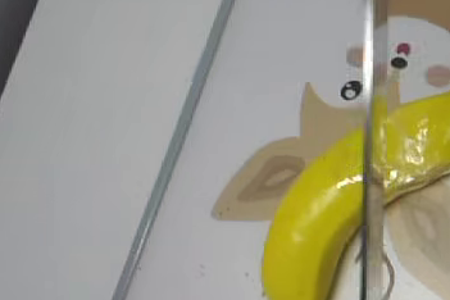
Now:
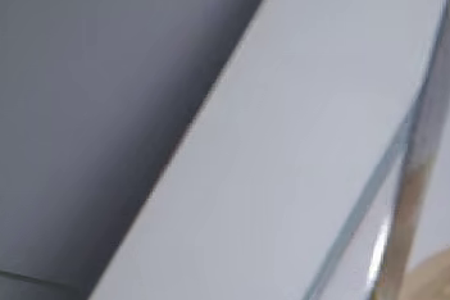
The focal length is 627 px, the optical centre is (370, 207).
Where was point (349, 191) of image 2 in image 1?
[169, 111]
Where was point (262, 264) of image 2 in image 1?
[97, 196]
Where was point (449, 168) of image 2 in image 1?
[256, 71]
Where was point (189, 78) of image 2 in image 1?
out of view
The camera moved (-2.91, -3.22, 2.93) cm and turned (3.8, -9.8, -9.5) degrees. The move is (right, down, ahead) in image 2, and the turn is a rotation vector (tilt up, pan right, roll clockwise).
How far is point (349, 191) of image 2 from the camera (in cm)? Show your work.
Same point in image 1: (169, 111)
Lens distortion: small
With the camera's turn undone = (169, 111) rotated by (-3.8, 9.8, 9.5) degrees = (297, 134)
Parallax in y = 134 − 191 = -57 px
Pixels from centre = 134 − 207 = -73 px
Depth = (focal length × move down − pixels from centre × move ahead) ÷ parallax = (627 × (-3.22) − (-73) × 2.93) ÷ (-57) = (-2018.94 − (-213.89)) ÷ (-57) = -1805.05 ÷ (-57) = 31.7 cm
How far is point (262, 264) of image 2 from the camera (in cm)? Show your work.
Same point in image 1: (97, 196)
Lens distortion: small
With the camera's turn undone = (97, 196) rotated by (-3.8, 9.8, 9.5) degrees = (218, 203)
Parallax in y = 203 − 264 = -61 px
Pixels from centre = 203 − 207 = -4 px
Depth = (focal length × move down − pixels from centre × move ahead) ÷ parallax = (627 × (-3.22) − (-4) × 2.93) ÷ (-61) = (-2018.94 − (-11.72)) ÷ (-61) = -2007.22 ÷ (-61) = 32.9 cm
